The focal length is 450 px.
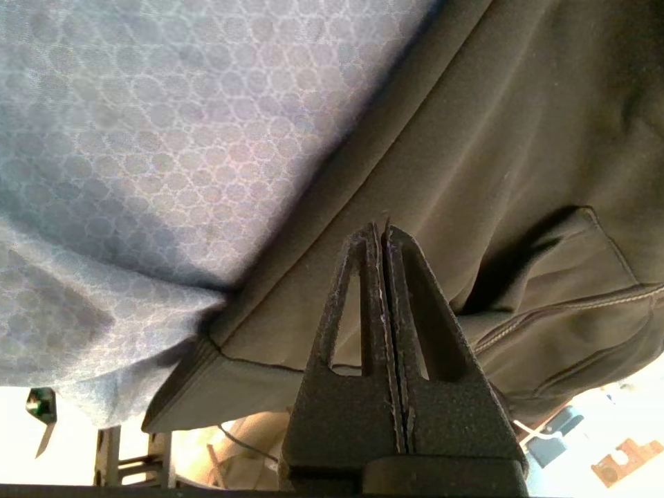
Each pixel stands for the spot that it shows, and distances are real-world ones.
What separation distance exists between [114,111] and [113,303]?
55 mm

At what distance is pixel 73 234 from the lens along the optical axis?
0.452 ft

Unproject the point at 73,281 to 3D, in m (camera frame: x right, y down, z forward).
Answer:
(-0.071, 0.009, 0.125)

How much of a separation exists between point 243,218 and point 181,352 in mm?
81

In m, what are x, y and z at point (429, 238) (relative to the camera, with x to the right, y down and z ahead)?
(0.042, -0.004, 0.192)

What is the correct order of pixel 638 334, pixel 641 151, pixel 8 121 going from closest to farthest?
pixel 8 121 → pixel 641 151 → pixel 638 334

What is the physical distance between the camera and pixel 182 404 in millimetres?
193

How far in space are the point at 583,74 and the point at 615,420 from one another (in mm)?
1666

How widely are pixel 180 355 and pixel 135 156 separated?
0.106 meters

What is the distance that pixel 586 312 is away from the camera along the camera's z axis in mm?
313

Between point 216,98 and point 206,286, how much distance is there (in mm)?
73

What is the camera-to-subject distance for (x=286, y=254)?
0.160 m

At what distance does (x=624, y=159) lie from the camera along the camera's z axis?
0.672 feet

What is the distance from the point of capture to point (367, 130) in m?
0.143

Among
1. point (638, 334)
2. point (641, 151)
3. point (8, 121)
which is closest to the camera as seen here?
point (8, 121)

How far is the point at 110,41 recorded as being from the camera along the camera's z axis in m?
0.113

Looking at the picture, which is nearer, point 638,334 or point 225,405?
point 225,405

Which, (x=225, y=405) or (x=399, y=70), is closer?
(x=399, y=70)

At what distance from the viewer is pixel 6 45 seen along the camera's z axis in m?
0.109

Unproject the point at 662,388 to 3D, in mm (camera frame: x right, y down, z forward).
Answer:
(1059, 447, 1400)

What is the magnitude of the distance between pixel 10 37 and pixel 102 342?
87 mm

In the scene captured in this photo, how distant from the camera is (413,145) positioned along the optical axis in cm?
14.6

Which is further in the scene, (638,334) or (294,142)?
(638,334)
